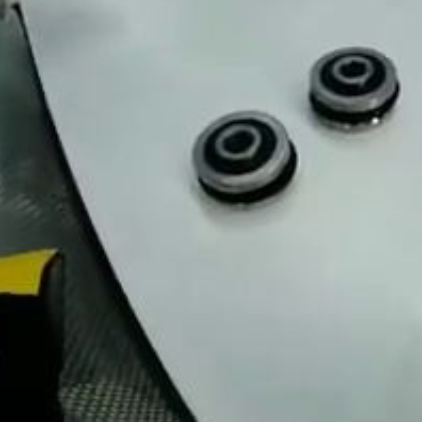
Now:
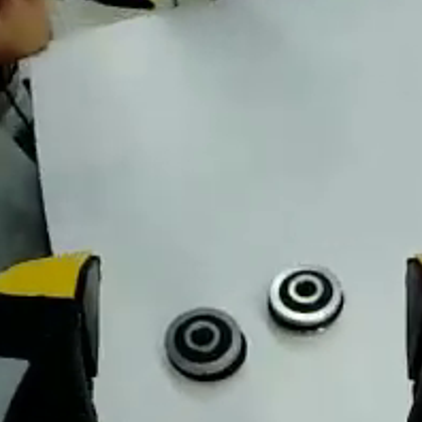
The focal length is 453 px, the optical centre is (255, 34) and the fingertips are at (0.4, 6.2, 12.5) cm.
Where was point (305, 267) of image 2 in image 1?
[349, 51]
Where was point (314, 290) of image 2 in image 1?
[363, 71]
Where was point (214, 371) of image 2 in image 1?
[254, 188]
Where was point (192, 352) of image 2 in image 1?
[228, 163]
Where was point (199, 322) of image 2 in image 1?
[233, 128]
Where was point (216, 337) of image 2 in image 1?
[256, 142]
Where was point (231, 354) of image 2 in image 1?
[275, 163]
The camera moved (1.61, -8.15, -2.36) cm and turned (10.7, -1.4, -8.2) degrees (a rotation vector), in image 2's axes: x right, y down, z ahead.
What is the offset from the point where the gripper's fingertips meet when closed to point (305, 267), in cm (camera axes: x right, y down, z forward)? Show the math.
Match in image 1: (349, 51)
Lens distortion: too large to triangulate
Depth ≈ 24.4 cm
Right of the camera ≈ 3.0 cm
Down from the camera ≈ 13.9 cm
From the fingertips = (right, down, depth) - fingertips = (3.0, 13.9, 24.4) - (0.4, 6.2, 12.5) = (2.6, 7.7, 11.9) cm
Is that point where the fingertips would close? no
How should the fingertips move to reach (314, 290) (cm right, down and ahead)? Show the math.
Match in image 1: (363, 71)
Lens distortion: too large to triangulate
Depth ≈ 22.6 cm
Right of the camera ≈ 3.4 cm
Down from the camera ≈ 14.5 cm
From the fingertips = (right, down, depth) - fingertips = (3.4, 14.5, 22.6) - (0.4, 6.2, 12.5) = (3.0, 8.3, 10.1) cm
Is that point where the fingertips would close? no
